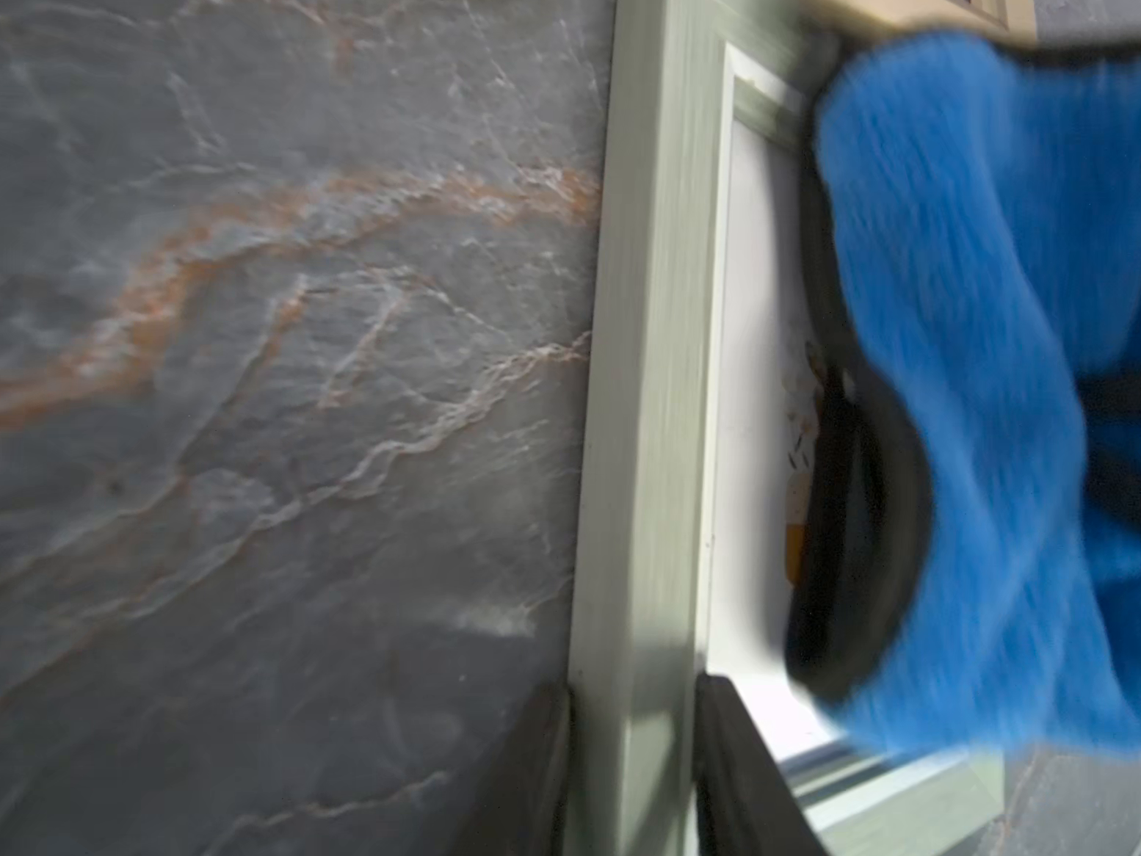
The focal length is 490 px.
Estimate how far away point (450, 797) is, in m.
0.081
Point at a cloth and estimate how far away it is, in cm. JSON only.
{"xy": [1051, 374], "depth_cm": 9.5}
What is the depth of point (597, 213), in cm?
9.6
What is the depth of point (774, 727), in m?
0.109
